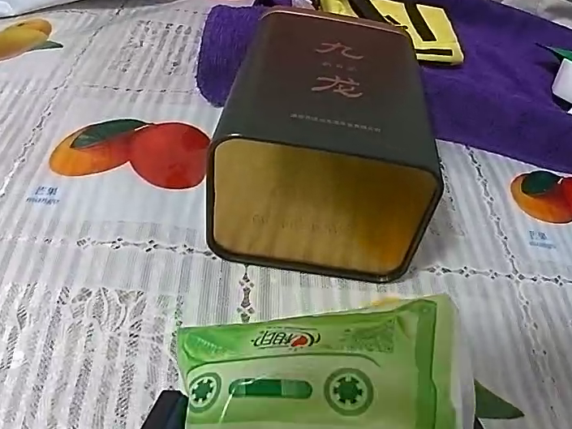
The side of the image the purple towel at 497,104 must move toward to reach the dark green box at 321,165 is the left.
Pushing the dark green box at 321,165 to the purple towel at 497,104 moves it, in depth from the camera, farther
